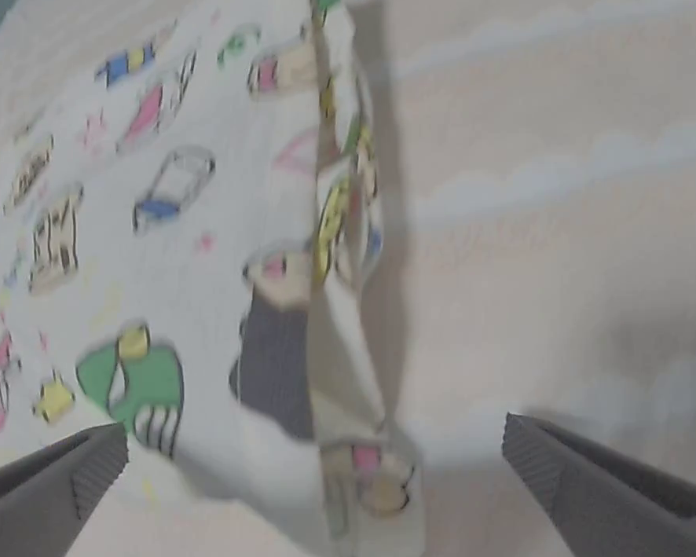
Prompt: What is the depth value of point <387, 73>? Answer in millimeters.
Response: 173 mm.

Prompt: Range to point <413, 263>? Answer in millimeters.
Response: 139 mm.

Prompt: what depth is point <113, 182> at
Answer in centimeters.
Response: 15.6 cm.

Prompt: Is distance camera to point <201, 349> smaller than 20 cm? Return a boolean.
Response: True

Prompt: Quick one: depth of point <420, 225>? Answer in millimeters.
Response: 143 mm.

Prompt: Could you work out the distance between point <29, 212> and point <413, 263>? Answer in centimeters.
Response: 19.5 cm.

